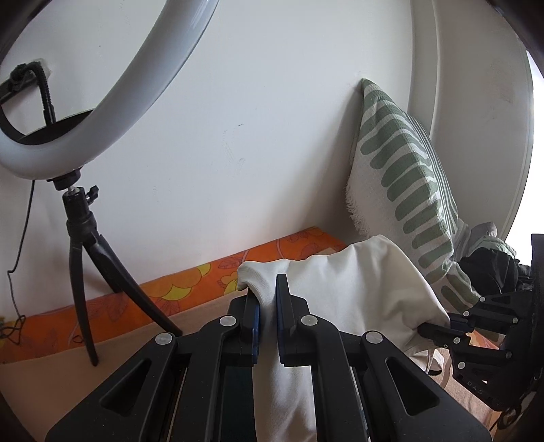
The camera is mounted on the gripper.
camera range gap the spot at (272, 158) over the small black tripod @ (88, 238): 22 centimetres
the orange flowered cloth @ (170, 292) camera distance: 29 centimetres
extra depth of the spot at (101, 181) over the spot at (240, 338): 12 centimetres
